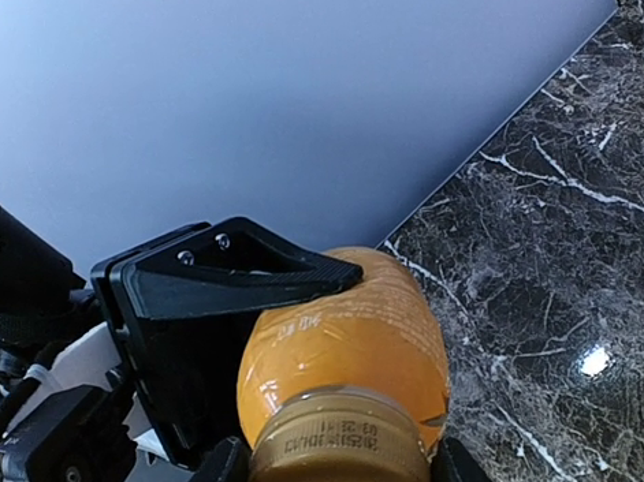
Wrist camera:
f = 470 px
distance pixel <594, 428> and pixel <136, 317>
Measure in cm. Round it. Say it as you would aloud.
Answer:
thirty-four centimetres
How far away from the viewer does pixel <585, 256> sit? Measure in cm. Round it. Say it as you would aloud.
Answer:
thirty-eight centimetres
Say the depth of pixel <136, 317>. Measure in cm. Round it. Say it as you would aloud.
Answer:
sixteen centimetres
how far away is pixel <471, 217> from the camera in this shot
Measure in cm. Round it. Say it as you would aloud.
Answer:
fifty centimetres
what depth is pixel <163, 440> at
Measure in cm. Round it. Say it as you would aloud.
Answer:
nineteen centimetres
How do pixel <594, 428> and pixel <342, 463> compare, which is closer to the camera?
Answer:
pixel <342, 463>
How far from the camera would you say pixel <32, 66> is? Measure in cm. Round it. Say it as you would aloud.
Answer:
thirty-eight centimetres
